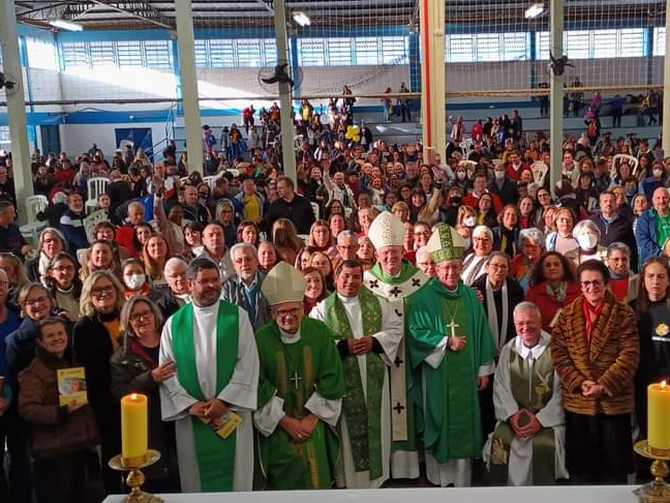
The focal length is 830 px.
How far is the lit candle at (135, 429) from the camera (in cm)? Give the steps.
Opposite edges: (131, 393), (133, 465)
True span ≈ 18.4 cm
Span in pixels = √((133 - 131)² + (465 - 393)²) = 72 px
Distance from the camera = focal length · true span / span in pixels = 830 · 18.4 / 72 = 212.1 cm
